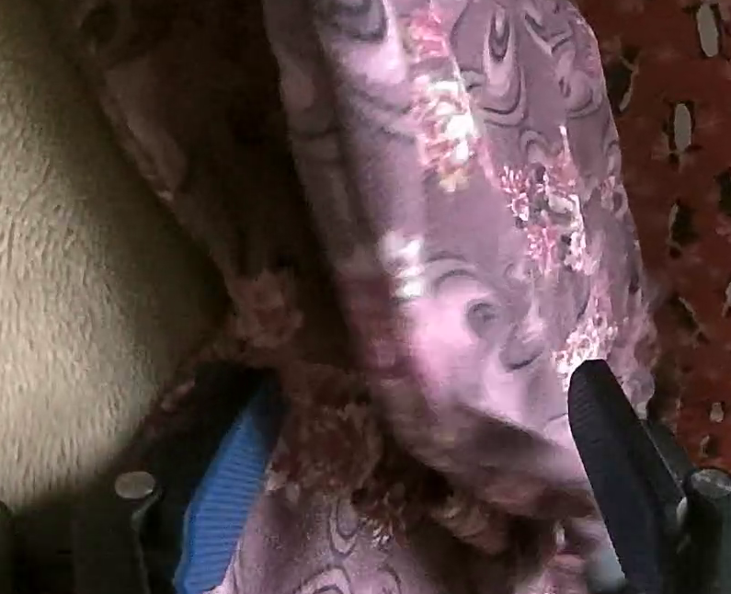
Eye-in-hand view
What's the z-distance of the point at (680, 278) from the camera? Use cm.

41.2 centimeters or so.

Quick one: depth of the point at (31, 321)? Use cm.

The depth is 7.5 centimeters.

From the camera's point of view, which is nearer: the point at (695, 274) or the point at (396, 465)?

the point at (396, 465)

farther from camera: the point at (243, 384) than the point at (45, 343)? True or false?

True

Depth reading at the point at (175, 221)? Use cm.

About 9.4 centimeters from the camera.

